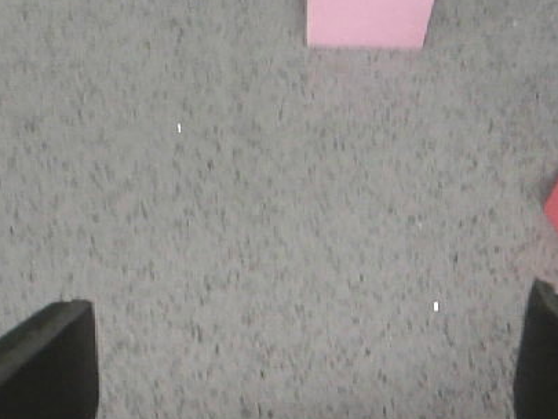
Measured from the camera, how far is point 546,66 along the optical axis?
35.0 centimetres

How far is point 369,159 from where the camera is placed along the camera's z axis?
12.35 inches

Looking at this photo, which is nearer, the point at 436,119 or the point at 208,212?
the point at 208,212

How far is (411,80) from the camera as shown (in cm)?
34.3

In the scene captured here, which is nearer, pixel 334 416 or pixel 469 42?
pixel 334 416

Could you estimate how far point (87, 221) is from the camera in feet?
0.958

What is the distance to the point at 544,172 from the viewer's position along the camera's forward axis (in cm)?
31.0

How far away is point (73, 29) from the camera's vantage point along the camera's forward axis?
0.360 metres

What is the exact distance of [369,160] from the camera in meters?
0.313

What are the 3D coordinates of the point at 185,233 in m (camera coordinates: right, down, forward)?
(-0.040, 0.010, 0.289)

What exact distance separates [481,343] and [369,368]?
0.149ft

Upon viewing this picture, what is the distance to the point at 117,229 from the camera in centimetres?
29.0

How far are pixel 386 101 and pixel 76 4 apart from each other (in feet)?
0.585

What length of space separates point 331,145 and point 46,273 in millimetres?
137

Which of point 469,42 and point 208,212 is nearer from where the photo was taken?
point 208,212

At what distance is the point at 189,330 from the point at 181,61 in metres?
0.149

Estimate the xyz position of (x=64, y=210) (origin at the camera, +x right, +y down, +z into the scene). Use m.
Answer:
(-0.092, 0.000, 0.295)

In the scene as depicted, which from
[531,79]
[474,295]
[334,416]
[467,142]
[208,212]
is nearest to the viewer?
[334,416]

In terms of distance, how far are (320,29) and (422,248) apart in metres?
0.132

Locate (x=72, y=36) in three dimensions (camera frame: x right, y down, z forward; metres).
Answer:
(-0.108, -0.091, 0.357)

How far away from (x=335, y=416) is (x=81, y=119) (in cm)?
18.1

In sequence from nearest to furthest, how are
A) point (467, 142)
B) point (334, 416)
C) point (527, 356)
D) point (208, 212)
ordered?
1. point (527, 356)
2. point (334, 416)
3. point (208, 212)
4. point (467, 142)

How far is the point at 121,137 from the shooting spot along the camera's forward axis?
31.9 cm
